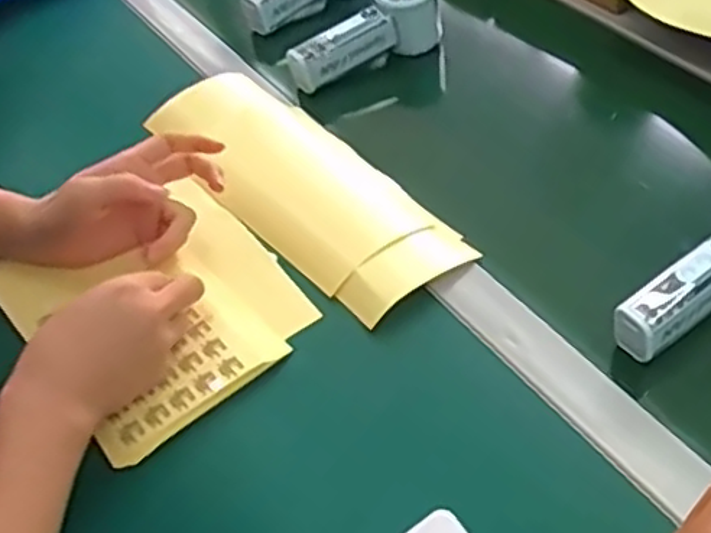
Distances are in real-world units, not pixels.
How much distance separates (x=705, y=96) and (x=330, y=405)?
0.52 meters

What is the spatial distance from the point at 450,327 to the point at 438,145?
0.38 metres

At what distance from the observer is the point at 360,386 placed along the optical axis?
540mm

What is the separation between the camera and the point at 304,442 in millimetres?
527

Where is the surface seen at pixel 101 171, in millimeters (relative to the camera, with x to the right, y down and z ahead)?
(-167, -64, 592)

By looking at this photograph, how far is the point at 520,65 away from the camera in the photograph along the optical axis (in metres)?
0.85

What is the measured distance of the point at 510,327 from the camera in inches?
21.40

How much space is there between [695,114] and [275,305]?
0.50 metres

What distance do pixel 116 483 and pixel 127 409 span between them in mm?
44

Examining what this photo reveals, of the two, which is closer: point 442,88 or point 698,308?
point 698,308

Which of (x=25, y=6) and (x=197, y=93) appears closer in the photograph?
(x=197, y=93)

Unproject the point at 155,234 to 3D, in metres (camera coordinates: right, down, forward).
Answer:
(-0.137, -0.023, 0.615)

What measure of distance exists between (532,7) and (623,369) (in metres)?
0.50

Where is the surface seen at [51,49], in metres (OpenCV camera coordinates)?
(-0.335, -0.244, 0.997)

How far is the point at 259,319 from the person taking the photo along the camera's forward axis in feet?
1.86

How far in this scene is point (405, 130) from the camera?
33.67 inches

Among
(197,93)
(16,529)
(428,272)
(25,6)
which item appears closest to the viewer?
(16,529)

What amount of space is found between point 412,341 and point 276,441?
4.17 inches

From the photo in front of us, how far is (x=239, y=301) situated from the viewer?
58.4 cm

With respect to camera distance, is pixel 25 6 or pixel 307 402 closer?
pixel 307 402

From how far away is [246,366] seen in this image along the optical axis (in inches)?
21.48

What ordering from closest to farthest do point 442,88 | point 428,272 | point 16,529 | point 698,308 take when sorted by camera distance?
1. point 16,529
2. point 698,308
3. point 428,272
4. point 442,88

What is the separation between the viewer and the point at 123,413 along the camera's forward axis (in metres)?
0.53
